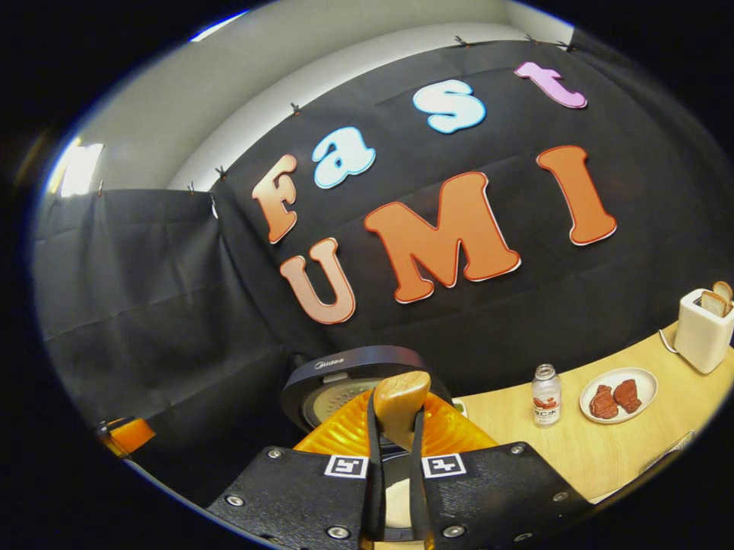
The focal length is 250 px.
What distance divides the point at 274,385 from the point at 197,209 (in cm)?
99.2

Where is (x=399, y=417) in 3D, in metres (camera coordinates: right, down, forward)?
(0.014, 0.081, 0.103)

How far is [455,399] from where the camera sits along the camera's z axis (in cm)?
63.5

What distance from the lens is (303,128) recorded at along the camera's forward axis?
76.0 cm

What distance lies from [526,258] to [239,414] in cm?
109.5

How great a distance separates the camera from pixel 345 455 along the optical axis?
69 mm

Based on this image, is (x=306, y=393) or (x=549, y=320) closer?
(x=306, y=393)

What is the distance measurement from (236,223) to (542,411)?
130.7 cm

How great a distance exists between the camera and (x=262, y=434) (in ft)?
2.259

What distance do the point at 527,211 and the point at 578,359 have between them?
20.48 inches

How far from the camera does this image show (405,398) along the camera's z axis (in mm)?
103

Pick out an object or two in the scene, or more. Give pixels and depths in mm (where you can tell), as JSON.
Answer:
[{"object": "spoon handle", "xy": [401, 396], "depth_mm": 104}, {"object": "white toaster", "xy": [704, 329]}, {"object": "plate", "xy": [647, 386]}, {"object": "small bottle", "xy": [547, 393], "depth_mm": 313}]

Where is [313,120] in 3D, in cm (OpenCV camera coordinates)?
(-22.0, -66.3, 73.6)

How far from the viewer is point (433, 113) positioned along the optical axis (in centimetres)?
55.0

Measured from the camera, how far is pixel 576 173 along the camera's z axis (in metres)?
0.411

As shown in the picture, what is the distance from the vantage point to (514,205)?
0.515m

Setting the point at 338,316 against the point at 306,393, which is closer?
the point at 306,393

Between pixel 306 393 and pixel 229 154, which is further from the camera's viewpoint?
pixel 229 154
